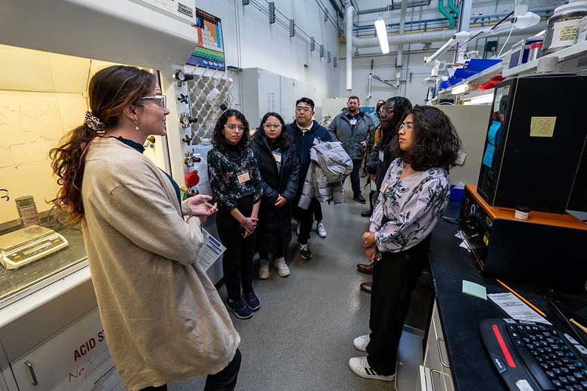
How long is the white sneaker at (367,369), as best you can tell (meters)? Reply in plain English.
around 0.28 metres

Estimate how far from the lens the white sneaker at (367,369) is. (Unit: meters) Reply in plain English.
Depth: 1.92 metres.

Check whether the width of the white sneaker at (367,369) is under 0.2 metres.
yes

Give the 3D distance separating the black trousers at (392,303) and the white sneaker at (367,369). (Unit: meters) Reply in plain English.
They're about 0.55 metres apart.

